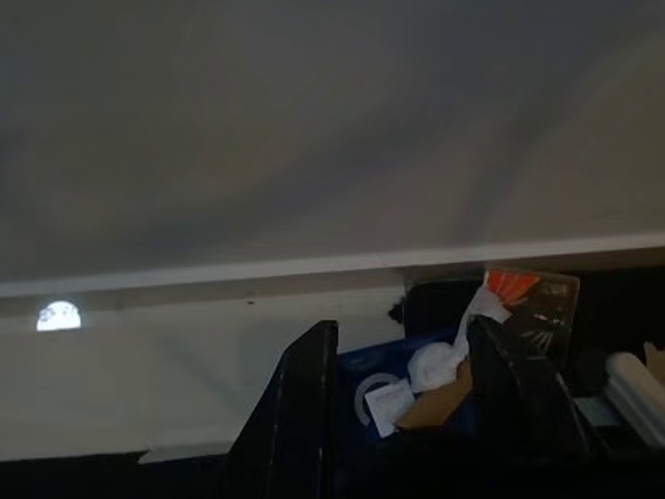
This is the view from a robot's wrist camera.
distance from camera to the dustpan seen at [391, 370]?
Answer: 0.684 m
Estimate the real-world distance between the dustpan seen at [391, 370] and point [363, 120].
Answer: 0.353 m
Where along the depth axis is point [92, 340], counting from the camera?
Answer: 0.701 m
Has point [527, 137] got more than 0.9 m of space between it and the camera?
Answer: no
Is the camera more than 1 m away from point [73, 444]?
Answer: no
